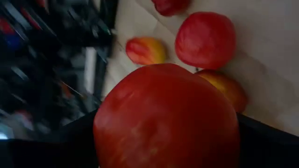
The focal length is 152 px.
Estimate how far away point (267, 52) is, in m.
0.19
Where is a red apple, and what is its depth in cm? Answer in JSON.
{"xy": [166, 118], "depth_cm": 5.9}
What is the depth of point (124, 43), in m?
0.44
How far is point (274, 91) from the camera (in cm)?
19.7
